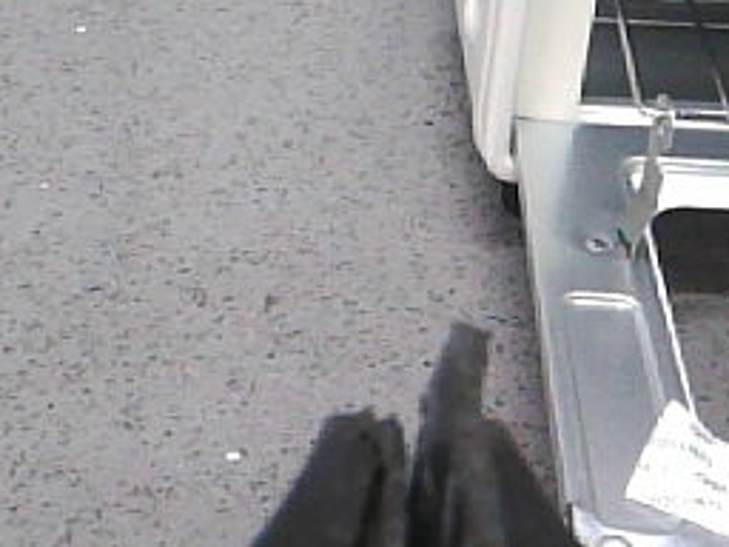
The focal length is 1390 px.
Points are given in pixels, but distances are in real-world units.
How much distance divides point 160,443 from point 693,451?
0.126 metres

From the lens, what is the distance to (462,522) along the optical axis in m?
0.100

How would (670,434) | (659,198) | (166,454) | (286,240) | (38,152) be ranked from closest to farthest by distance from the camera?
(670,434), (166,454), (659,198), (286,240), (38,152)

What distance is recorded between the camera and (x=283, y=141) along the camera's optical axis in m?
0.447

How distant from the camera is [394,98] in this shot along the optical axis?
47.4cm

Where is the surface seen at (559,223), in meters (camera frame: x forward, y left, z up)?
(0.349, -0.049, 0.013)

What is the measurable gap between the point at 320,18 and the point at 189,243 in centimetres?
14.8

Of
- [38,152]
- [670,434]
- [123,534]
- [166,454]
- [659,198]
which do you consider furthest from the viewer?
[38,152]

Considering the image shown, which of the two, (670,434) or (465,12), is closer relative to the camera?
(670,434)

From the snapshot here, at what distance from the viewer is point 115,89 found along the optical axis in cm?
46.7

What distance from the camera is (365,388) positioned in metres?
0.356

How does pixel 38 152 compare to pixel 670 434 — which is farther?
pixel 38 152

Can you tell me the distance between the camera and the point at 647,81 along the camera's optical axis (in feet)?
1.375

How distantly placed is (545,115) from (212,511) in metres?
0.144

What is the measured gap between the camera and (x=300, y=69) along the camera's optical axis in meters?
0.485

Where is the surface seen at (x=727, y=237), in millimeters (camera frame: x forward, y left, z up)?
(414, -109, 11)

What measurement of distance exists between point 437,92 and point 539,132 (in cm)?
10.2

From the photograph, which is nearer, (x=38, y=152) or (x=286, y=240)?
(x=286, y=240)

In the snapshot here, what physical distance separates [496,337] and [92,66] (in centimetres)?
18.8

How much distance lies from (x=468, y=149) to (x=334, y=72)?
6.5cm

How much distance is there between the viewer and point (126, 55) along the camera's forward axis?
1.599 feet

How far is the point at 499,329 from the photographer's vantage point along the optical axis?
1.237 ft

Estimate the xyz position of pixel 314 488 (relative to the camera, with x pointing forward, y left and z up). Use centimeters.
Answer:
(10.7, 0.4, -1.6)
